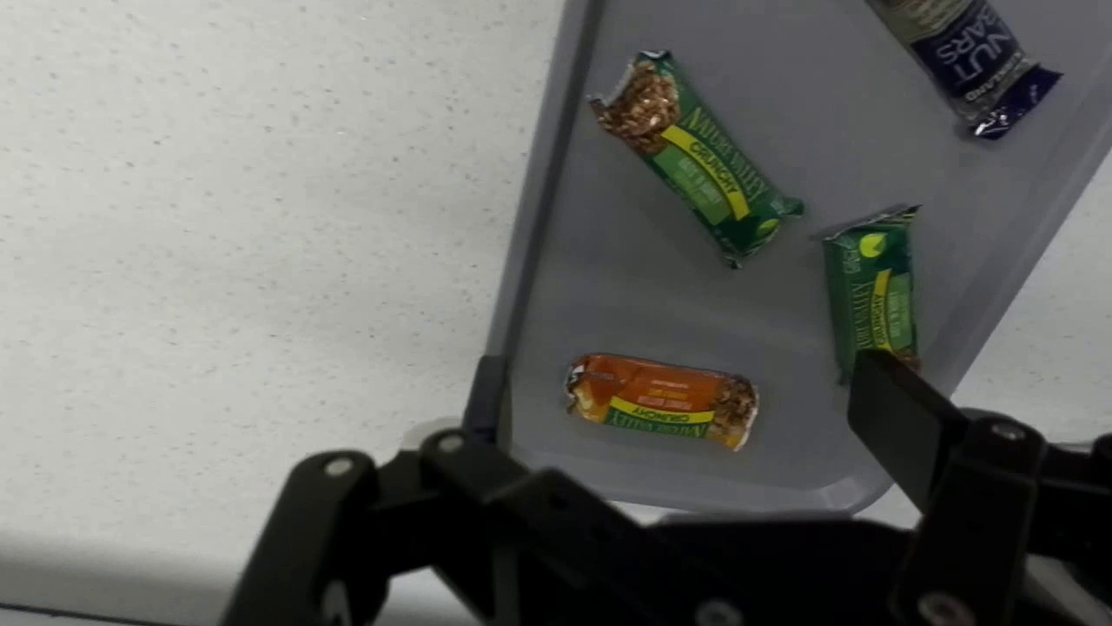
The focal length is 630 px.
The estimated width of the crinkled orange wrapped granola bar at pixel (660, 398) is 4 cm.
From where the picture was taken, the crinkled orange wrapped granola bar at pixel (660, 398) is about 39 cm away.
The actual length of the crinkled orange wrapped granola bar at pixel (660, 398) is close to 12 cm.
